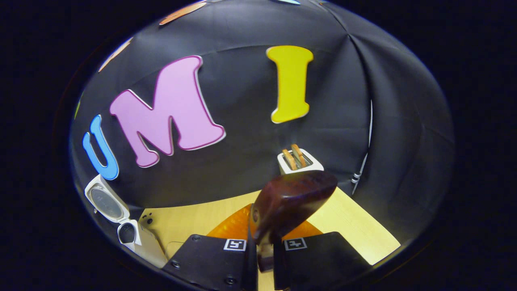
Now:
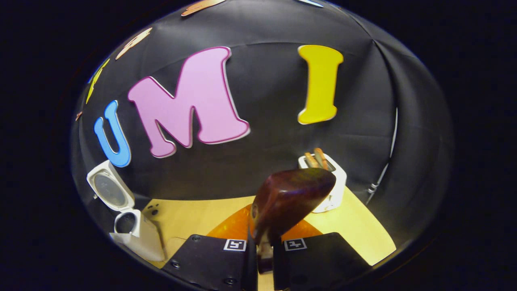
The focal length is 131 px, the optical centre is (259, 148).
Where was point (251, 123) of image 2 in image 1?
[226, 127]
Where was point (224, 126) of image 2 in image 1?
[201, 132]
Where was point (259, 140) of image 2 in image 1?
[236, 142]
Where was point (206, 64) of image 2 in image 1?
[179, 74]
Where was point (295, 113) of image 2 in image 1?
[268, 113]
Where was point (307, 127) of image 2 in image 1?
[281, 126]
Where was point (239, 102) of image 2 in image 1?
[213, 108]
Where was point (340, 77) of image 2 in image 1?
[310, 75]
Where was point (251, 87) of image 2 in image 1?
[223, 92]
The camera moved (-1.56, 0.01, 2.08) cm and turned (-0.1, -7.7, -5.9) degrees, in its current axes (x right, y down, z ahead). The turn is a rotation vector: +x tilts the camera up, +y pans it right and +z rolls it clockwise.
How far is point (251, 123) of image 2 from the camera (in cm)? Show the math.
In image 1: (226, 127)
Lens distortion: small
With the camera's turn undone = (226, 127) rotated by (0.1, 7.7, 5.9) degrees = (246, 125)
Shift in x = 246 - 251 = -5 px, too small to triangulate
Depth by eye ≈ 34.9 cm
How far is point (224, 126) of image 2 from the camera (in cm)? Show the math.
In image 1: (201, 132)
Lens distortion: small
With the camera's turn undone = (201, 132) rotated by (0.1, 7.7, 5.9) degrees = (223, 128)
Shift in y = 128 - 126 = 2 px, too small to triangulate
Depth by eye ≈ 33.5 cm
